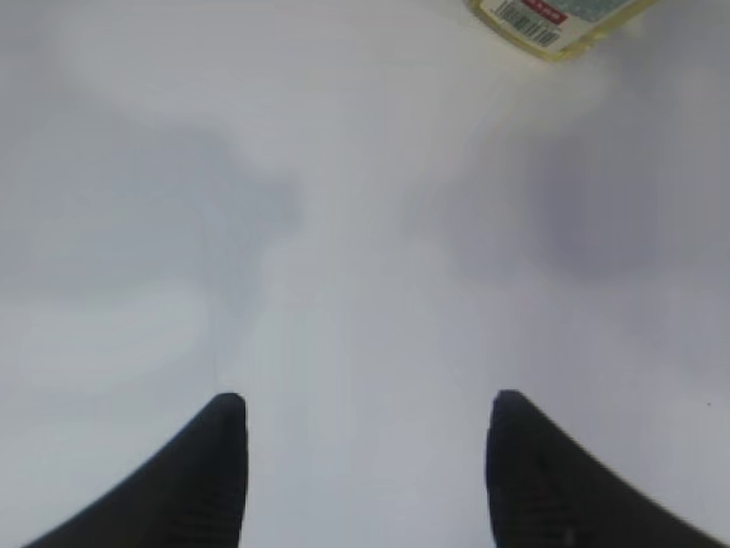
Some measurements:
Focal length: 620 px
By how much, and which way, is the bottle off to the side of the gripper?
(A) left: 7.2cm
(B) right: 7.2cm
(B) right: 7.2cm
Distance from the jaw tips to the bottle along the approach axis?
(A) 32.3cm
(B) 7.5cm
(C) 15.5cm
(D) 67.1cm
(C) 15.5cm
I want to point straight at the bottle. In my camera view, up or down?
(A) up
(B) down
(A) up
